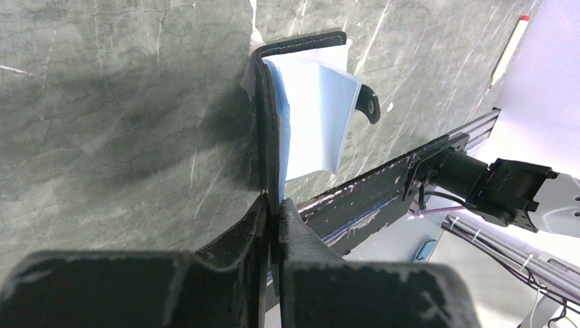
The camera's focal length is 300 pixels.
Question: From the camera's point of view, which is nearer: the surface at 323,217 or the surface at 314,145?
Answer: the surface at 314,145

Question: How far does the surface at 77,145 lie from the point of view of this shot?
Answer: approx. 13 centimetres

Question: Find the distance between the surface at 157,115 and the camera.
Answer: approx. 14 centimetres

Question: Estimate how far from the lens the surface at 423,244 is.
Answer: approx. 71 centimetres

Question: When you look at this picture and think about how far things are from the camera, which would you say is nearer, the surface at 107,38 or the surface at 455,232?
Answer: the surface at 107,38

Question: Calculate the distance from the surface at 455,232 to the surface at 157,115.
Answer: approx. 81 centimetres

